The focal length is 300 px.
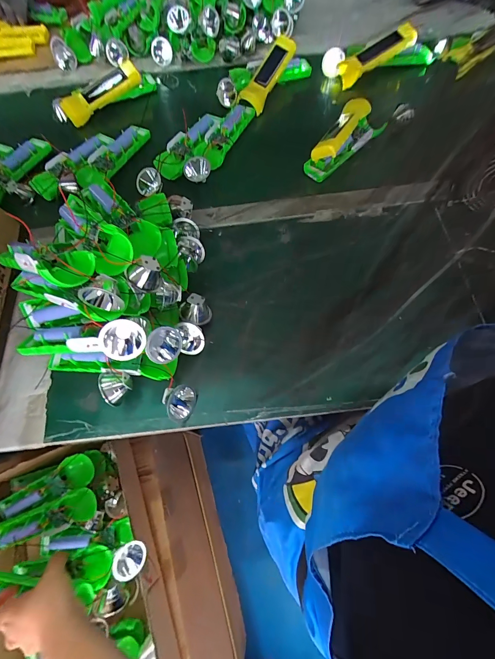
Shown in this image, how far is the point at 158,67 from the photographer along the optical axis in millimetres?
642

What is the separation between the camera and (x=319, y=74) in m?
0.611

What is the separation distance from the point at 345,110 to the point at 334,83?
0.519ft

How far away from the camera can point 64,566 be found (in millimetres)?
386

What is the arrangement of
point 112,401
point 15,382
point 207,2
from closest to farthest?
1. point 112,401
2. point 15,382
3. point 207,2

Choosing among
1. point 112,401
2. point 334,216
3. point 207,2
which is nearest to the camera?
point 112,401

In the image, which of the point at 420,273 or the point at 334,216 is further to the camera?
the point at 334,216

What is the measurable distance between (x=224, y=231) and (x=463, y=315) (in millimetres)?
360

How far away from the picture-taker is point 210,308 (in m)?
0.423

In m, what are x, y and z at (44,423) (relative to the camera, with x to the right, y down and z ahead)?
(-0.253, 0.118, 0.374)

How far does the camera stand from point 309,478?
379mm

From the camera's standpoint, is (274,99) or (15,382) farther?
(274,99)

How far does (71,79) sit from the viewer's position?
62.9 cm

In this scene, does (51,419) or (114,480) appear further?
(114,480)

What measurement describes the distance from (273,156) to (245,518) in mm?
1025

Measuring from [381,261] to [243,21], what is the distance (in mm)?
586

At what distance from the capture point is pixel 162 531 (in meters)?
0.505

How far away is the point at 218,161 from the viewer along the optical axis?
512 mm

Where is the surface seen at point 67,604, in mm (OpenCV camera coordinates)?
(-193, 295, 321)

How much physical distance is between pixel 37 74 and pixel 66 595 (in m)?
0.944

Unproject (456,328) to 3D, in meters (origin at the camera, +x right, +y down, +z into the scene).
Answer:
(0.283, -0.002, 0.406)

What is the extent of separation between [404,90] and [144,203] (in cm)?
62.2

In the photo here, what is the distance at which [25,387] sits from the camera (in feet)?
1.288
